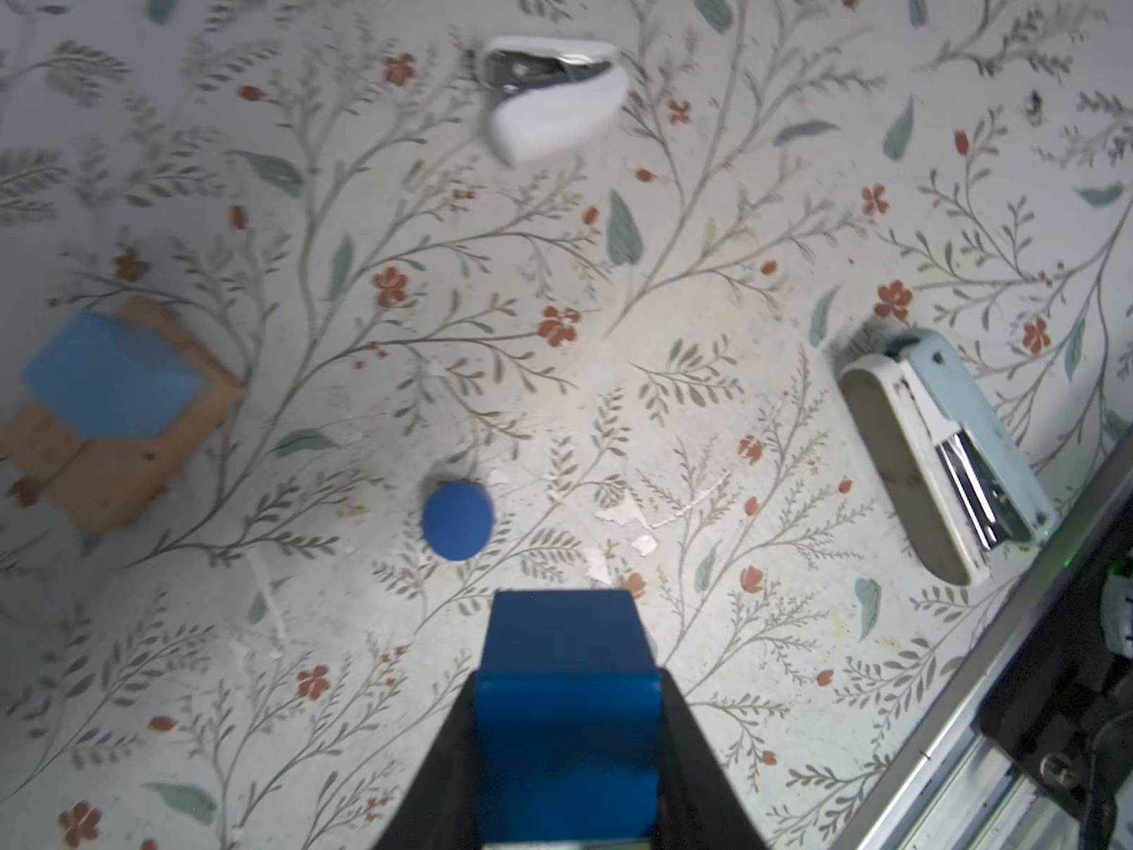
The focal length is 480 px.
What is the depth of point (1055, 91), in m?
0.24
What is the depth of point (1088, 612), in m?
0.23
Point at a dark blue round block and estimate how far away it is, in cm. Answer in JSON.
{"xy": [459, 511], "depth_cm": 19.7}
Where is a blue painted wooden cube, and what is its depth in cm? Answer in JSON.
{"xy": [567, 683], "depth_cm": 7.8}
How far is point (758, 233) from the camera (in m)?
0.23
